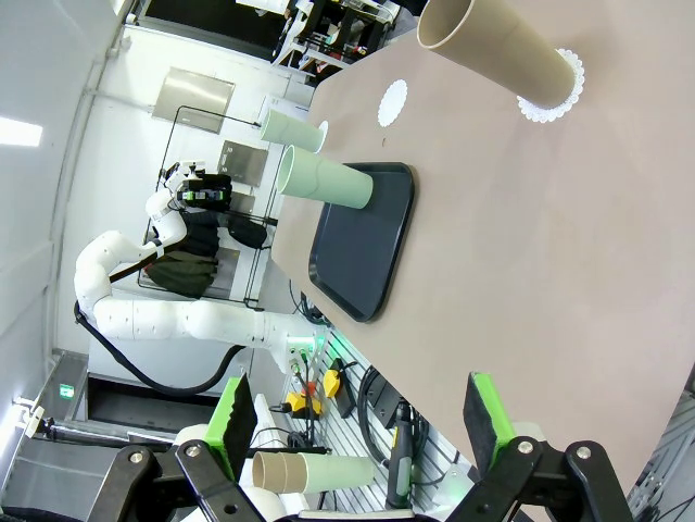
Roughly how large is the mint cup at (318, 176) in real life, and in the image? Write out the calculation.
True size ~ 17.1 cm
Edge pixels: (280, 167), (372, 190)
Size in the image = sqrt((372 - 280)**2 + (190 - 167)**2) = 95 px
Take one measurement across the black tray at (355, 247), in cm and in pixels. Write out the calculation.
True size ~ 26.4 cm
Edge pixels: (338, 306), (380, 163)
Size in the image = sqrt((380 - 338)**2 + (306 - 163)**2) = 149 px
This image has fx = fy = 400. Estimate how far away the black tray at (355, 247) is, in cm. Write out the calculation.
Distance = focal length * true size / size in the image = 400 * 26.4 / 149 = 70.9 cm
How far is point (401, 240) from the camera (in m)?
0.587
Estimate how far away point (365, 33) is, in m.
2.865
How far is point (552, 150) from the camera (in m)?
0.360
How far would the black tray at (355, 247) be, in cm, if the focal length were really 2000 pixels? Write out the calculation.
Distance = focal length * true size / size in the image = 2000 * 26.4 / 149 = 354.4 cm
